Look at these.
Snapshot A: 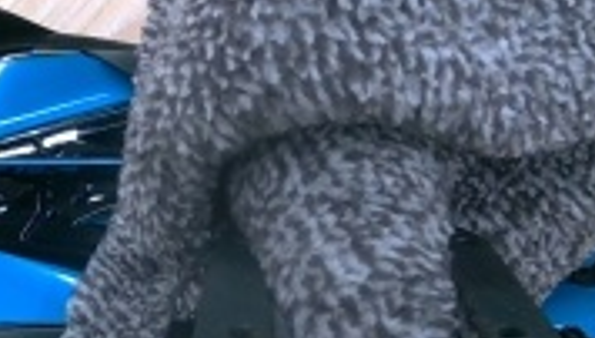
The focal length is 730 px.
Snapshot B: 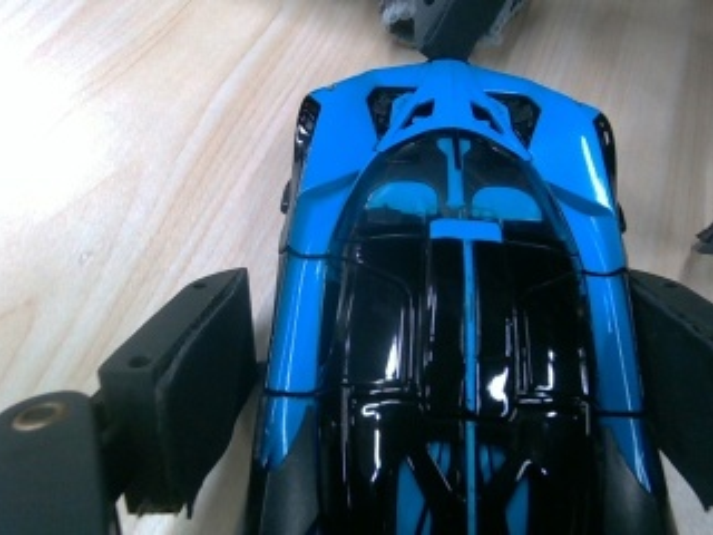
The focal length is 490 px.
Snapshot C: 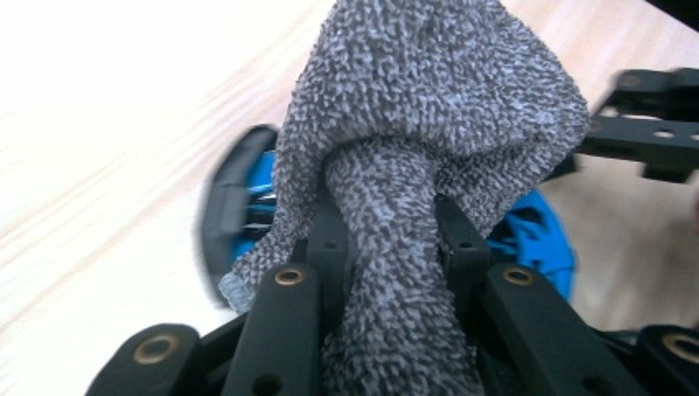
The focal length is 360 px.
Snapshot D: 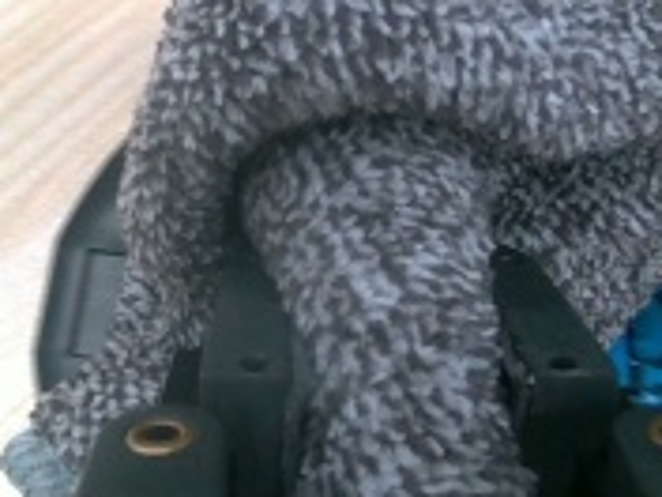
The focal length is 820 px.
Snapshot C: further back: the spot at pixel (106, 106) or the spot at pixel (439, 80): the spot at pixel (106, 106)
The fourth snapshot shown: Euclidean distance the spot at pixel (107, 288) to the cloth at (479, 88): 0.068 m
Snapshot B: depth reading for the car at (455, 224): 0.074 m
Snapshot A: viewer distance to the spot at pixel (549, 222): 0.100 m
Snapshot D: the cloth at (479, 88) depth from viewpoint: 0.083 m
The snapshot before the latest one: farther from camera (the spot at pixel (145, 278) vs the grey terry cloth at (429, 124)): the spot at pixel (145, 278)
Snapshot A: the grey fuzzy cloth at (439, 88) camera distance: 0.079 m
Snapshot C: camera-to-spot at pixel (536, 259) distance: 0.142 m
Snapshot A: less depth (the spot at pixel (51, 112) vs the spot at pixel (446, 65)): the spot at pixel (446, 65)
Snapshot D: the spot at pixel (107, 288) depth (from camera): 0.125 m
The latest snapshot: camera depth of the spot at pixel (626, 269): 0.102 m
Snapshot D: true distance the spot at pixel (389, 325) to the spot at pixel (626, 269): 0.042 m
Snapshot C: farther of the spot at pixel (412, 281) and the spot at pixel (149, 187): the spot at pixel (149, 187)
